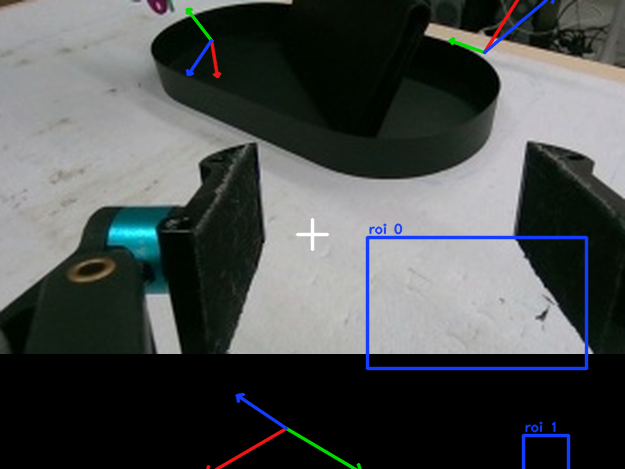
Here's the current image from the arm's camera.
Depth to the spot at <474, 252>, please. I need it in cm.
22.8 cm.
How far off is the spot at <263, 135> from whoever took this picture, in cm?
32.2 cm.
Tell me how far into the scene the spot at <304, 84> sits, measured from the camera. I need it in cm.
38.5 cm.
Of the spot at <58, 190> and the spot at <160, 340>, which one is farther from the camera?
The spot at <58, 190>.
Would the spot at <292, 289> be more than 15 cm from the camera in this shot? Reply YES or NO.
YES.
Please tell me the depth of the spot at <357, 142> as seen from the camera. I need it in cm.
27.1 cm.
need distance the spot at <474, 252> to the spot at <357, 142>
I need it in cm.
9.2 cm.
